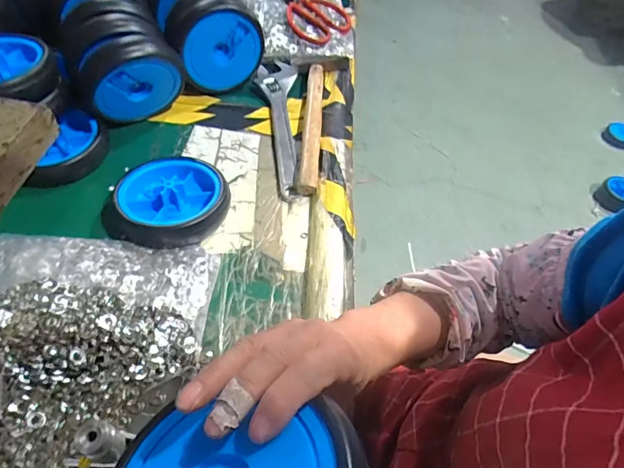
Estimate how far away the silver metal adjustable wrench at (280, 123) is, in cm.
62.7
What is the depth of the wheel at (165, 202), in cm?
50.6
